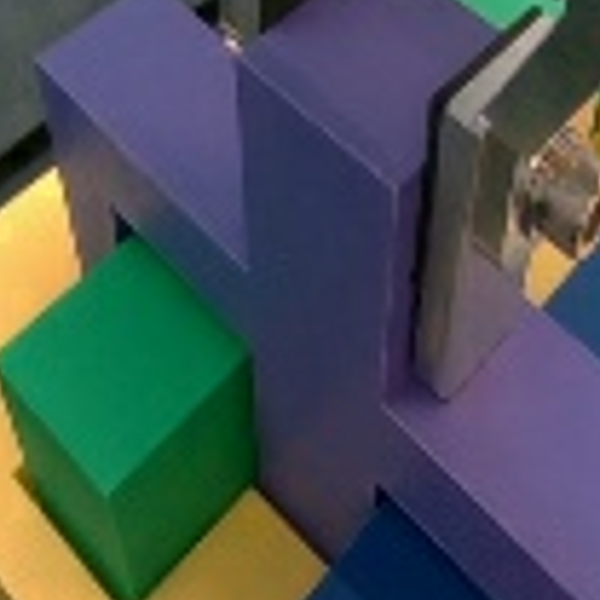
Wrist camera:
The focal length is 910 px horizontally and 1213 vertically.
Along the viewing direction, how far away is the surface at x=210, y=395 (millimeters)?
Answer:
165 mm
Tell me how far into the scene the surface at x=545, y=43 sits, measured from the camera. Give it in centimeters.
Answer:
10.5 cm
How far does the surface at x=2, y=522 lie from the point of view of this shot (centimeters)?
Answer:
18.7 cm
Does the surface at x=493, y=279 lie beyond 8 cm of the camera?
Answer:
yes
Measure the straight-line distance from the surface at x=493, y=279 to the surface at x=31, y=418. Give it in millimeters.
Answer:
88 mm
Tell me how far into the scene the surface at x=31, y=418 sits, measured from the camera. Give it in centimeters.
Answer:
16.9 cm
